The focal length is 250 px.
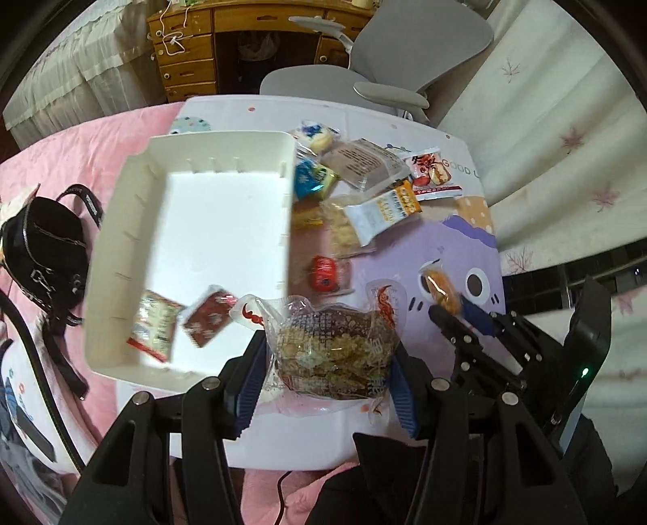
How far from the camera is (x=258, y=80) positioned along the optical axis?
1.219 m

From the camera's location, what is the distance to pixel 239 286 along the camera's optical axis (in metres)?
0.313

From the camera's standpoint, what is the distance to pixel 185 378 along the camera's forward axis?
9.69 inches

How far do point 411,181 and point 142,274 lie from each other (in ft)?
1.469

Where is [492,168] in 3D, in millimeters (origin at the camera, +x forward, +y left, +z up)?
(426, -382, 237)

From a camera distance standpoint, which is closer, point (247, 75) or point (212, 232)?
point (212, 232)

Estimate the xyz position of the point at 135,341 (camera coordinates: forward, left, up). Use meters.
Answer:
(0.258, 0.252, -0.092)

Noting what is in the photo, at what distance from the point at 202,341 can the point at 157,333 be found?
6.3 cm

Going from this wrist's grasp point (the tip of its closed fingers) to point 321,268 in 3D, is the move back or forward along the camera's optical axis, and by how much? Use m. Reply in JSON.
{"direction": "forward", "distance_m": 0.175}

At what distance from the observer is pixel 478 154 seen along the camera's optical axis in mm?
480

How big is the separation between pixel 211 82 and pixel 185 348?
134.4 cm

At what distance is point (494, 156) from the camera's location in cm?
42.6

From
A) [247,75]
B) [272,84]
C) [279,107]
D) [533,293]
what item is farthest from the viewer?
[247,75]

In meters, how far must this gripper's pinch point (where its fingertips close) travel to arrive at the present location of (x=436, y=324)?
0.126

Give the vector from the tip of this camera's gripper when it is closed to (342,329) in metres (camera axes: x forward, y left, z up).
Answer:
(-0.035, -0.008, 0.013)

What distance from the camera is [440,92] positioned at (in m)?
0.545

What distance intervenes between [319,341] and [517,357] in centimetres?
19.8

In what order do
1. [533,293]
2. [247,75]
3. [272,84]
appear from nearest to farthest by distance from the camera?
[533,293], [272,84], [247,75]

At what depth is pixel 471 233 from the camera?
16.12 inches

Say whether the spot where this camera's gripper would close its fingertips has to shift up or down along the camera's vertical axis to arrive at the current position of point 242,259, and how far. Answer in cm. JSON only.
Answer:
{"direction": "up", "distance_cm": 5.5}

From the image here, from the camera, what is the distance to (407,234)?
37.8cm

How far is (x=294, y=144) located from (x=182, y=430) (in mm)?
305

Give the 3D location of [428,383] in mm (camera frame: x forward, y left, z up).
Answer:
(75, -37, -38)

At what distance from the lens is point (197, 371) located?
0.275 metres

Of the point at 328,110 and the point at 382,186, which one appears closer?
the point at 382,186

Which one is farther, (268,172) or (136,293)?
(268,172)

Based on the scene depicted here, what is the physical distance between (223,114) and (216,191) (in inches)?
7.56
